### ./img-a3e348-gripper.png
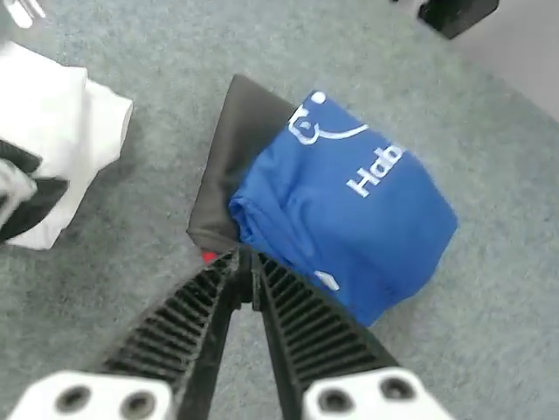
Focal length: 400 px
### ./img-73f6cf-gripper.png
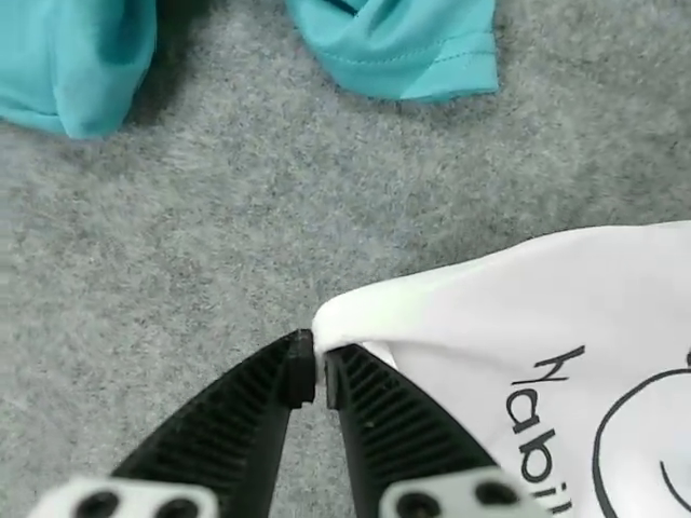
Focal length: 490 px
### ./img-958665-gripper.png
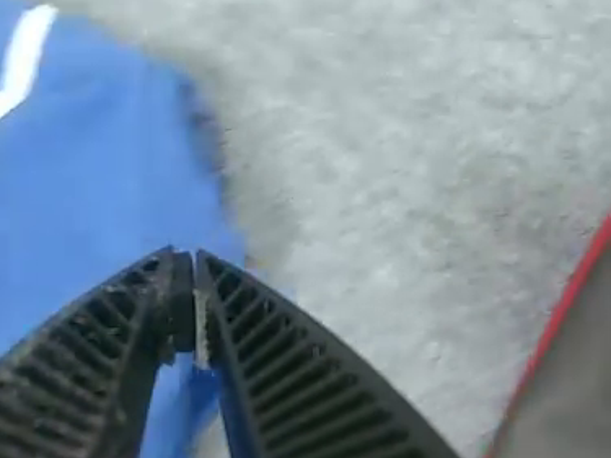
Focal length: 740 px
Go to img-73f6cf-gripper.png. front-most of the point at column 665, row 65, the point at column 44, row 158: point at column 665, row 65
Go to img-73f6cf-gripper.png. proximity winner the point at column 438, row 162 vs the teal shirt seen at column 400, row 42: teal shirt seen at column 400, row 42
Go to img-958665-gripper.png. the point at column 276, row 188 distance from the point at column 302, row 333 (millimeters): 120
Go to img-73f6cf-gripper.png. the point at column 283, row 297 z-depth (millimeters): 191
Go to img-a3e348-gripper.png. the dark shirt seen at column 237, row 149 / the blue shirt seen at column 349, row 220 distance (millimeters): 104
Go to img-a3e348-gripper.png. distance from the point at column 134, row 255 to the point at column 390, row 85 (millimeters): 299
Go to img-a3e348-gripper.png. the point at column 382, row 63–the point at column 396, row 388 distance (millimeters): 390
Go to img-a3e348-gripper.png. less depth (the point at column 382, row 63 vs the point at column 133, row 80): point at column 133, row 80
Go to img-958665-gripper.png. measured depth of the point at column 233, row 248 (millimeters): 221
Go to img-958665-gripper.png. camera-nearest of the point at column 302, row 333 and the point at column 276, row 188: point at column 302, row 333
